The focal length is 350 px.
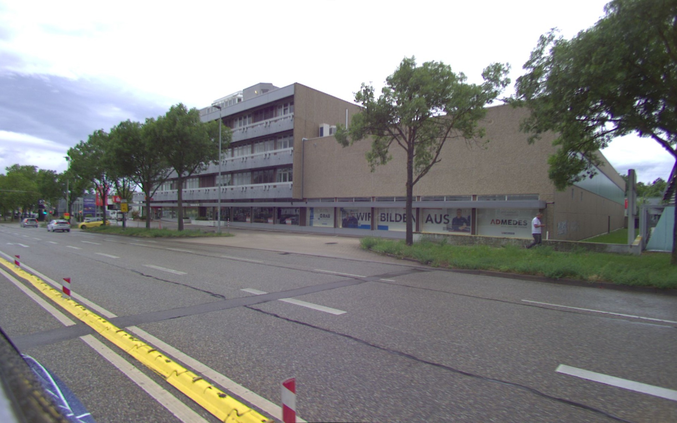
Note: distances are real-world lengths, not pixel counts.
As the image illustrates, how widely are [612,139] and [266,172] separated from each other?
4168cm

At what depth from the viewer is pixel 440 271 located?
11427 mm

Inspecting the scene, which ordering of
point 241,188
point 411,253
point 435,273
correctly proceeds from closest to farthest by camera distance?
point 435,273
point 411,253
point 241,188

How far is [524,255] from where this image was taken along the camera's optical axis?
38.9ft

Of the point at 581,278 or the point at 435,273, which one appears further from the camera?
the point at 435,273

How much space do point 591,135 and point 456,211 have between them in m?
16.1

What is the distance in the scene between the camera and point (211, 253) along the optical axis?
16927 mm

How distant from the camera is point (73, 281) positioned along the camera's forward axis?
8444 millimetres

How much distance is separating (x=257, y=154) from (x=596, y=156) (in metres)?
41.0

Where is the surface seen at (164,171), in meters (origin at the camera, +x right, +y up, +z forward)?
(-17.55, 3.93, 36.55)

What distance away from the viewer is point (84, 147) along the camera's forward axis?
36.6 meters

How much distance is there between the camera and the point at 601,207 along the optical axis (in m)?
45.0

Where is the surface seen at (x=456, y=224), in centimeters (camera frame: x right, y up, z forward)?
(1022, -113, 2921)

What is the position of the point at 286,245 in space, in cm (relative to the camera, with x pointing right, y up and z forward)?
(-275, -200, 2079)

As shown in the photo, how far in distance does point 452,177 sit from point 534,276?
1992cm

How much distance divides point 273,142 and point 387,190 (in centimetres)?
1831

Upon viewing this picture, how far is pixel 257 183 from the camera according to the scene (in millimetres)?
48625

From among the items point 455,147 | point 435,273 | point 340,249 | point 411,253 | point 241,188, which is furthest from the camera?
point 241,188

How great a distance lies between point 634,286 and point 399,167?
80.1 feet

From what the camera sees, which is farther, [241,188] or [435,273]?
[241,188]

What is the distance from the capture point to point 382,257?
14.3 meters

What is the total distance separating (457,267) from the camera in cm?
1139

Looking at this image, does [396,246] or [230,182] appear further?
[230,182]
